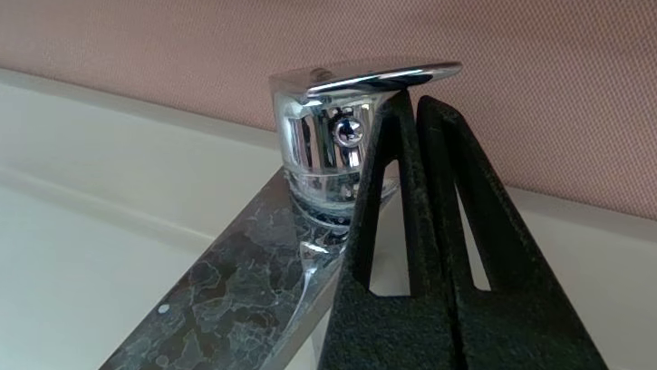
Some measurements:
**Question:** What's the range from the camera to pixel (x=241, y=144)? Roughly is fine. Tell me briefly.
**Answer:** Estimated at 305 millimetres.

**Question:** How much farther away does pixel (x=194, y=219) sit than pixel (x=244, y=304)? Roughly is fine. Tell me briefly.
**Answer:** Around 192 millimetres, I think.

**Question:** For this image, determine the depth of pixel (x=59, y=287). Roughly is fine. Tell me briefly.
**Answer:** 355 millimetres or so.

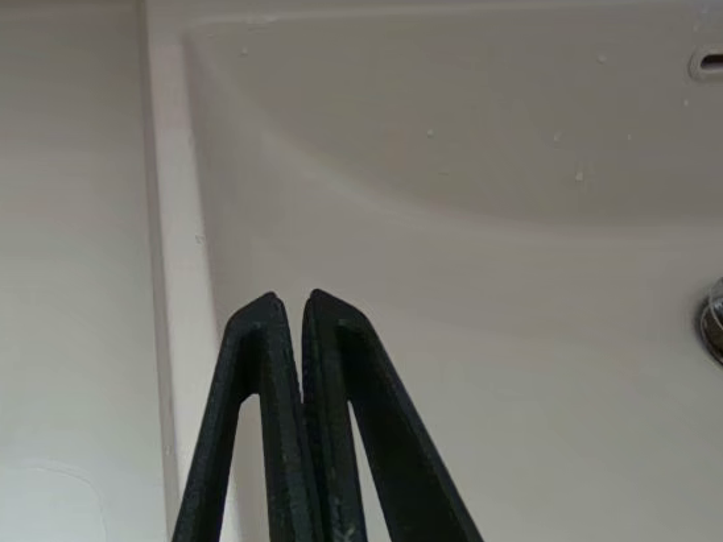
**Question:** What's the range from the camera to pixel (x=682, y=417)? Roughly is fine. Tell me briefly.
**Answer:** Estimated at 410 millimetres.

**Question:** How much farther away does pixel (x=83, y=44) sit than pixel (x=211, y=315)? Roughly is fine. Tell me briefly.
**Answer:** Around 231 millimetres, I think.

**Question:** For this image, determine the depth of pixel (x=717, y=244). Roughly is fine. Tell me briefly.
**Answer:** 493 millimetres or so.

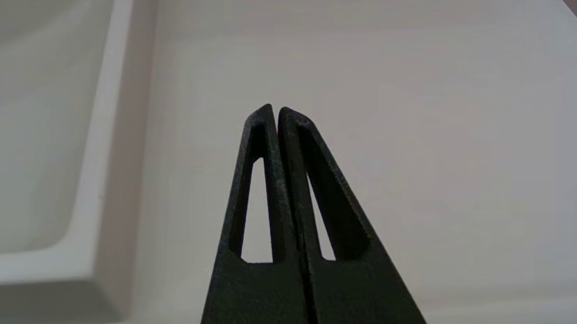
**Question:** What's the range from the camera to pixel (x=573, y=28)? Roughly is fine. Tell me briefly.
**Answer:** Estimated at 400 millimetres.

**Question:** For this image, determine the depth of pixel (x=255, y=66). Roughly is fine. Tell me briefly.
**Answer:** 357 millimetres or so.

